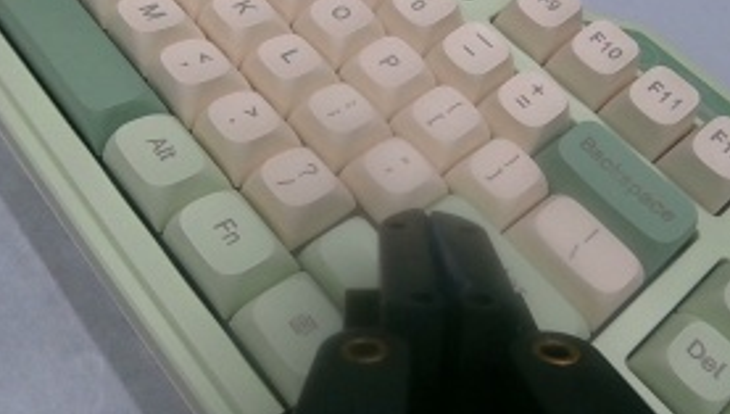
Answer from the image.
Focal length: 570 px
Input: Depth to the spot at x=167, y=236, please.
Output: The camera sees the spot at x=167, y=236 at a depth of 113 mm.
Input: what is distance of the spot at x=256, y=75 to the camera
Output: From the lens, the spot at x=256, y=75 is about 134 mm away.
Input: I need the actual distance from the spot at x=106, y=148 to the spot at x=610, y=275, not the on-screen one.
Output: The actual distance between the spot at x=106, y=148 and the spot at x=610, y=275 is close to 106 mm.
Input: From the camera, how far is the spot at x=127, y=48?
Output: The spot at x=127, y=48 sits 135 mm from the camera.
